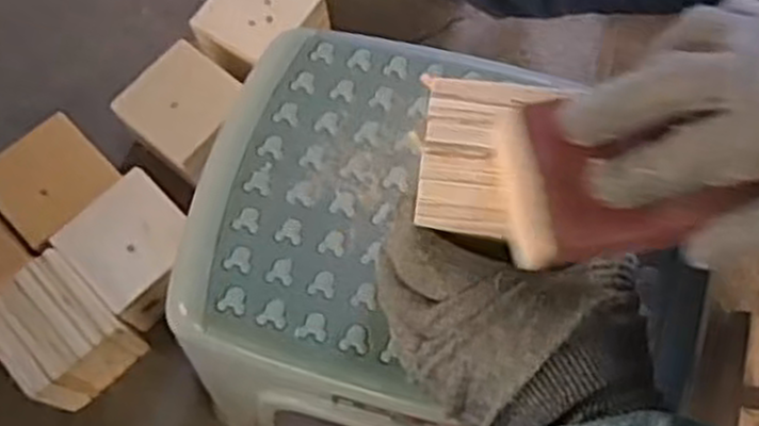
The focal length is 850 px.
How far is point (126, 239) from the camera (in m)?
0.72
